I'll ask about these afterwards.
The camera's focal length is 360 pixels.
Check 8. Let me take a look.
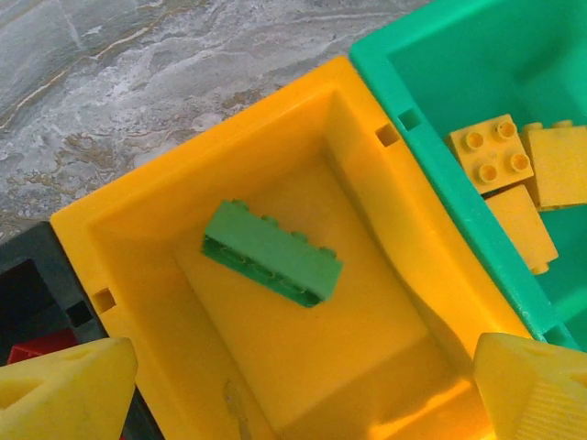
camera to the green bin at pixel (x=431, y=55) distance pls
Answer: 153 millimeters
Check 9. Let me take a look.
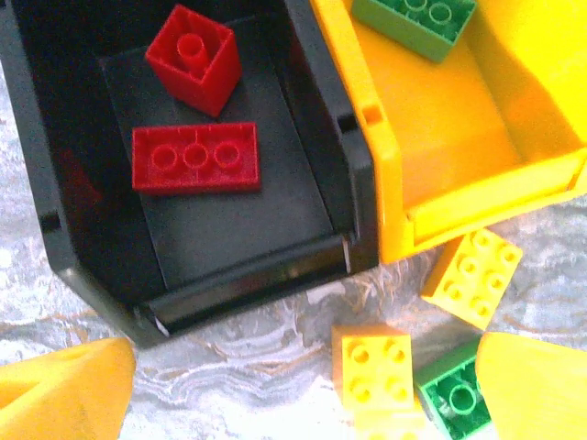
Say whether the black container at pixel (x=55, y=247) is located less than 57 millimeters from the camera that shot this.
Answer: no
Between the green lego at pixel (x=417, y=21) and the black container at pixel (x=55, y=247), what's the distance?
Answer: 217 millimeters
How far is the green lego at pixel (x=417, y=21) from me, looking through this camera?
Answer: 209 millimeters
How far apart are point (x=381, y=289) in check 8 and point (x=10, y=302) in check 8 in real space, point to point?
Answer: 173 millimeters
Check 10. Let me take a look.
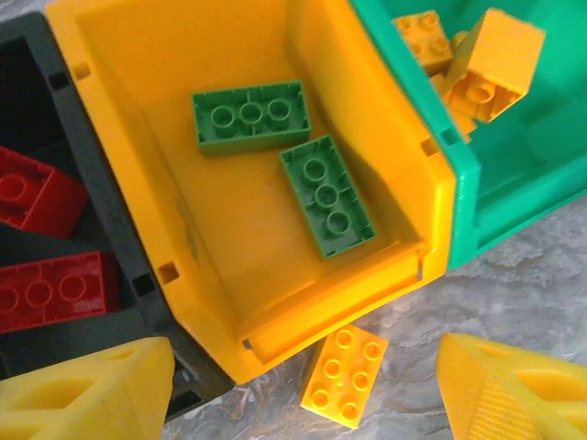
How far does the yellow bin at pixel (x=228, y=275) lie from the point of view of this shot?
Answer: 205 millimeters
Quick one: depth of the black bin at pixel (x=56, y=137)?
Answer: 208 millimeters
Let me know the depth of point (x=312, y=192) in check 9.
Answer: 207 millimeters
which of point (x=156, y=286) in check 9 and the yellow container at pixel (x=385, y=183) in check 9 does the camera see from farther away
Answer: point (x=156, y=286) in check 9
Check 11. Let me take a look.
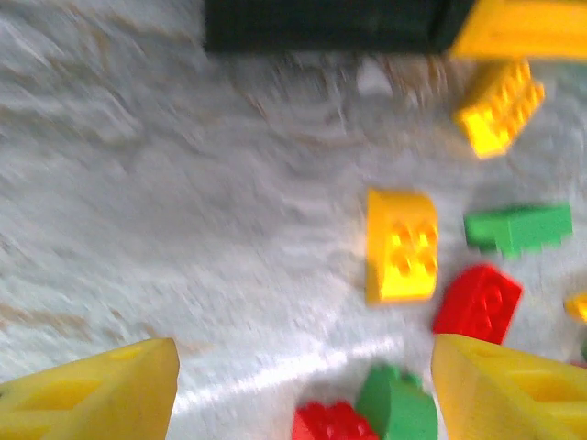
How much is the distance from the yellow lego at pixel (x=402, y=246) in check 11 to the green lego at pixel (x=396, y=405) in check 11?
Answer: 78 millimeters
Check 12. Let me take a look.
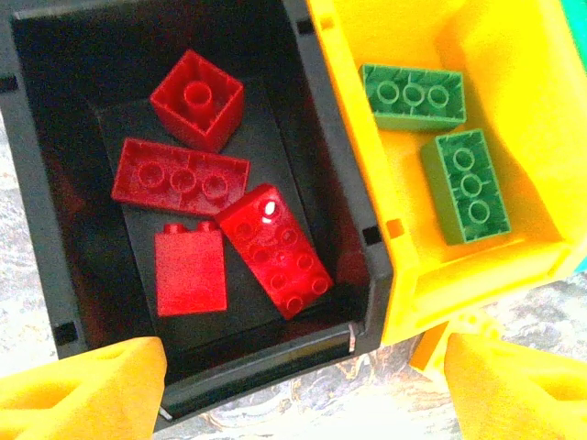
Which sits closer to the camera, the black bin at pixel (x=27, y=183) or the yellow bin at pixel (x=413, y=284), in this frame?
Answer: the black bin
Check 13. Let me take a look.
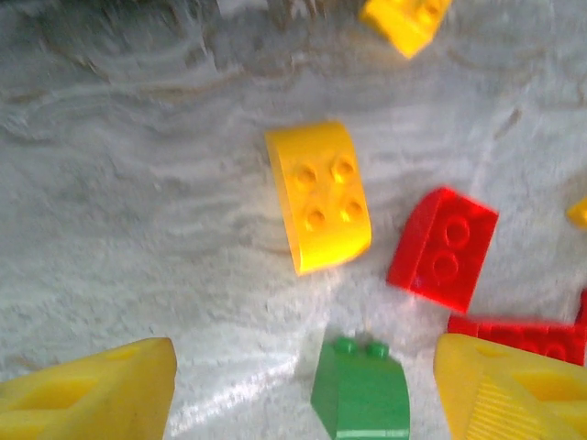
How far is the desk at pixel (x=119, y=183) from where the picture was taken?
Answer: 143 millimeters
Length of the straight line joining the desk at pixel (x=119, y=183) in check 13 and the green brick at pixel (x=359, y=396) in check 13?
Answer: 126 millimeters
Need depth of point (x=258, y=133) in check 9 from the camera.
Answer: 212 millimeters
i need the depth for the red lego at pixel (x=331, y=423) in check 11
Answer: 167 millimeters
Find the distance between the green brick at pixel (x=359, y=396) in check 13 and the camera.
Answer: 139 millimeters
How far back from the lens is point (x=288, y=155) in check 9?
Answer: 211 millimeters
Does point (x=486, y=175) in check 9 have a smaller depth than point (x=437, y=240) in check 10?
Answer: no
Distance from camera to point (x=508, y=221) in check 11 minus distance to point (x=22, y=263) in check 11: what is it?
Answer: 46 millimeters
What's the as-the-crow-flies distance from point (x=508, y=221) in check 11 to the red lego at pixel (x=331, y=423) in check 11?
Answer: 138 millimeters
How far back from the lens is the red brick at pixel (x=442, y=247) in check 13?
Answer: 155 millimeters
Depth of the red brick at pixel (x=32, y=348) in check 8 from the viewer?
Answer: 150 millimeters
